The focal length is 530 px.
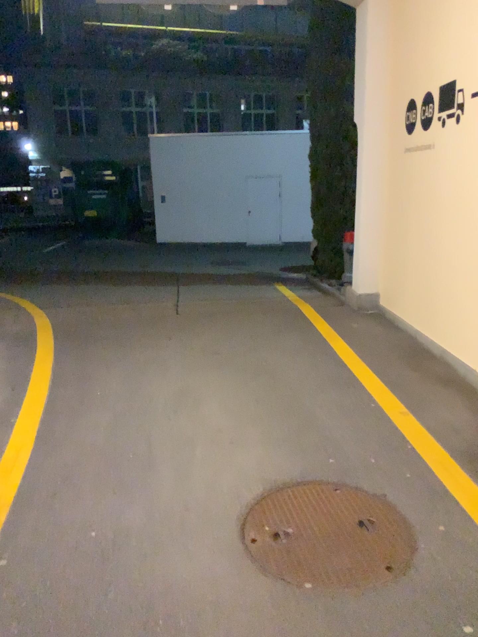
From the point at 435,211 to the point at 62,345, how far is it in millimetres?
3572

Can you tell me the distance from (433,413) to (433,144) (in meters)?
2.35

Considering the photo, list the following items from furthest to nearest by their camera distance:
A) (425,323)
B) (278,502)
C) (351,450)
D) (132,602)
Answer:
(425,323) > (351,450) > (278,502) > (132,602)

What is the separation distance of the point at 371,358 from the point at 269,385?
1.03 m

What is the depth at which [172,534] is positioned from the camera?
2295 millimetres

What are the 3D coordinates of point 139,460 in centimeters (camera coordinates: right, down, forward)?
(-55, 83, 293)

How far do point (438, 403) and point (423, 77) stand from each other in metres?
2.84

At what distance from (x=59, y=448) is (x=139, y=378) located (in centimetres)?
113

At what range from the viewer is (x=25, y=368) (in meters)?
4.47

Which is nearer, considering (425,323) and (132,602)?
(132,602)

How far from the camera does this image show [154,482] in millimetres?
2705

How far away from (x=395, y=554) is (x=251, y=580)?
61 centimetres

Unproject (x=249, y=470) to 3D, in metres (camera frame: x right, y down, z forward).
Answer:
(0.06, 0.85, 2.81)

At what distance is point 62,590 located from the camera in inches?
78.4

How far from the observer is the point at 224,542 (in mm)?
2240

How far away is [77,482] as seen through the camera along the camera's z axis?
2711mm

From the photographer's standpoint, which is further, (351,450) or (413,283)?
(413,283)

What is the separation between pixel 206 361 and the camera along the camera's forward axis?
451 centimetres

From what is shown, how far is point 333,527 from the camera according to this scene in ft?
7.64

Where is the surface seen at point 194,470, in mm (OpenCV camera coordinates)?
(-235, 852, 2818)

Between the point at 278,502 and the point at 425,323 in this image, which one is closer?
the point at 278,502

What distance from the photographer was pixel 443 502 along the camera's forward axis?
2.48m

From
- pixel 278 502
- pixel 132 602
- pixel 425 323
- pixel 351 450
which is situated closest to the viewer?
pixel 132 602
